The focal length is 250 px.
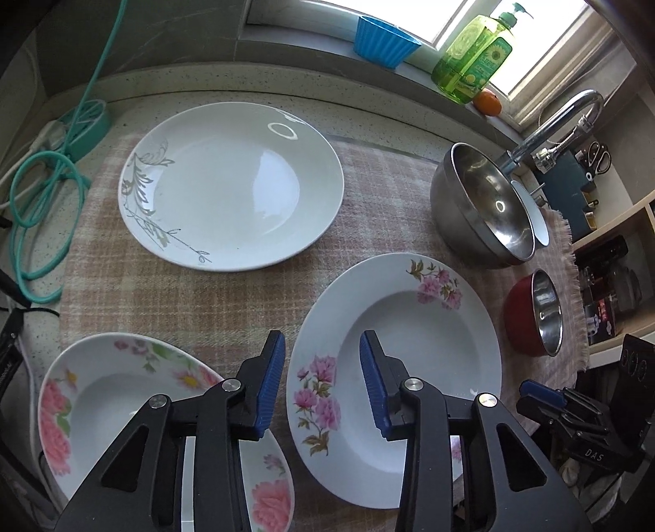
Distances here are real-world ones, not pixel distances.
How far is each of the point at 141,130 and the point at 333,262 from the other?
0.292 metres

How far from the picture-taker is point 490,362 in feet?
0.619

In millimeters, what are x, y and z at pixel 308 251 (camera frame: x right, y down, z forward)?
(-11, -16, 193)

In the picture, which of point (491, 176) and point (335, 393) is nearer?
point (335, 393)

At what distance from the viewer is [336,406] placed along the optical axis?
0.143 metres

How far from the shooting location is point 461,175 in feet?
0.757

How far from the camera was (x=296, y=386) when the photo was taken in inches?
5.24

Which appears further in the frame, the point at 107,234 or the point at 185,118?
the point at 185,118

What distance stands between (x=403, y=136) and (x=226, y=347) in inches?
15.95

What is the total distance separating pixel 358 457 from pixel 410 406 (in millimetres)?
102

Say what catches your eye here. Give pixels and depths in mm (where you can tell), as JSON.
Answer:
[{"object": "large pink-flowered plate", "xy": [409, 327], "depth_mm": 194}, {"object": "white leaf-pattern plate", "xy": [229, 184], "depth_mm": 192}, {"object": "teal hose", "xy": [37, 205]}, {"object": "faucet", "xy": [553, 123]}, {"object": "small pink-flowered plate", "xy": [115, 401]}, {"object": "orange", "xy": [487, 100], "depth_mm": 358}]

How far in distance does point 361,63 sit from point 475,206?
272mm

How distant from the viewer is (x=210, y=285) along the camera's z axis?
0.526 feet

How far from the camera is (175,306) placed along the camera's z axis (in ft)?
0.482

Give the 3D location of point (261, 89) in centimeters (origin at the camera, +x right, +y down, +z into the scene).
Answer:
(-9.2, -27.2, 29.5)

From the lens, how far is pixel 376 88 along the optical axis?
320 millimetres

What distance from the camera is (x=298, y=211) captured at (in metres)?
0.199

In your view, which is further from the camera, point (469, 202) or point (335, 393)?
point (469, 202)
